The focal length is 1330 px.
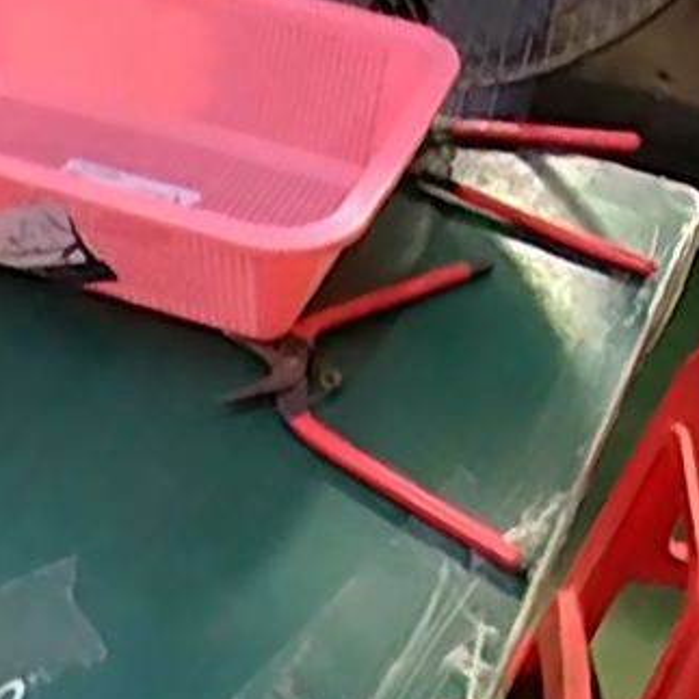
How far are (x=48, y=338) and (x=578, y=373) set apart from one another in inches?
8.54

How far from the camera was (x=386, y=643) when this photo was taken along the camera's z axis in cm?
43.3

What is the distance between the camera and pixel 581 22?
61.7 centimetres

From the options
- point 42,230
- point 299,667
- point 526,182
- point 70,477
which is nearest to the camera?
point 299,667

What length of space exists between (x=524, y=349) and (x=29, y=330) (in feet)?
0.673

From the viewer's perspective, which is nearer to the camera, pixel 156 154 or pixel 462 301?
pixel 462 301

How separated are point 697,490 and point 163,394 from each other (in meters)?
0.559

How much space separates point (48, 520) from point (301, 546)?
0.088m

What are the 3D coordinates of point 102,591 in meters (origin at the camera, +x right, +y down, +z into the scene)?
(-0.081, 0.080, 0.435)

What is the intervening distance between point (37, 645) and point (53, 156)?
30.2 cm

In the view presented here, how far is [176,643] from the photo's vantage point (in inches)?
16.71

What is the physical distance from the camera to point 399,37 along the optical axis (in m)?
0.598

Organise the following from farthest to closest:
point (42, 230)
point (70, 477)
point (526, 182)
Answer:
1. point (526, 182)
2. point (42, 230)
3. point (70, 477)

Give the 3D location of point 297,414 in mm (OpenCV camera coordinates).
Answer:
(-20, 25, 503)

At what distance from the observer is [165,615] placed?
43.2 centimetres

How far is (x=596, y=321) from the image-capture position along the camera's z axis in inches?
22.81

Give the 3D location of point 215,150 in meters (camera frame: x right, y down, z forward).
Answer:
(-0.065, -0.096, 0.642)

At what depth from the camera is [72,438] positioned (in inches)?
19.12

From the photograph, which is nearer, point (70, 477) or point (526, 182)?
point (70, 477)

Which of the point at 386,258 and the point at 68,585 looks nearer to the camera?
the point at 68,585

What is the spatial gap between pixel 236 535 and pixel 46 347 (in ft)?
0.389

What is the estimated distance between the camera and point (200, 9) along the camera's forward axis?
2.090ft

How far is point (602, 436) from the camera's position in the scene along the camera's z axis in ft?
1.731
